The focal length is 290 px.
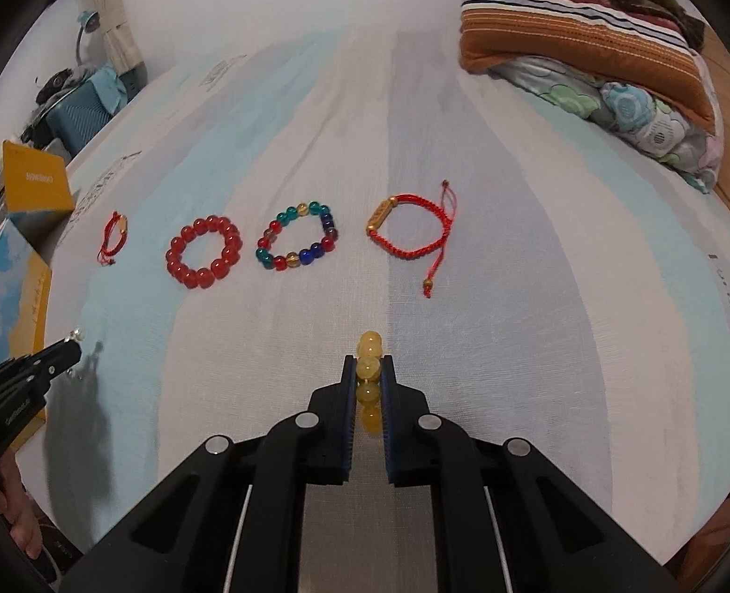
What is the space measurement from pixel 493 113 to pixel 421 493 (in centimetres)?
50.8

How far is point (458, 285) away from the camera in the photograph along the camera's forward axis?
185mm

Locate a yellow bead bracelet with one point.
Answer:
[369,368]

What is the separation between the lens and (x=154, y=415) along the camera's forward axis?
143mm

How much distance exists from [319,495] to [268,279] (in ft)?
0.468

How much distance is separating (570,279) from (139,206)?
46.1 cm

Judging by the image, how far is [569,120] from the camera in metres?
0.403

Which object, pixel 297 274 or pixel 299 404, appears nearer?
pixel 299 404

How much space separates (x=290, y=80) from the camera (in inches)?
19.14

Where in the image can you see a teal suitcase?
[82,115]

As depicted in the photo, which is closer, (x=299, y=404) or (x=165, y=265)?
(x=299, y=404)

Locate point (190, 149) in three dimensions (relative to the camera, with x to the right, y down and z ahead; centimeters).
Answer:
(-26.7, -22.3, 34.0)

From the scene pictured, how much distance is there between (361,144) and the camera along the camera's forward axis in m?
0.296

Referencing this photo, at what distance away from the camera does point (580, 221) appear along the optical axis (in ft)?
0.721

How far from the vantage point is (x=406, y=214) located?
220 millimetres

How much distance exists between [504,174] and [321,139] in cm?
21.3

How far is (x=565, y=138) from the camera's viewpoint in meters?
0.339

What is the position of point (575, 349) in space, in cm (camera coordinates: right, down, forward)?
(14.2, 3.6, 15.5)

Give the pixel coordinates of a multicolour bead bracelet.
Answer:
(297, 242)
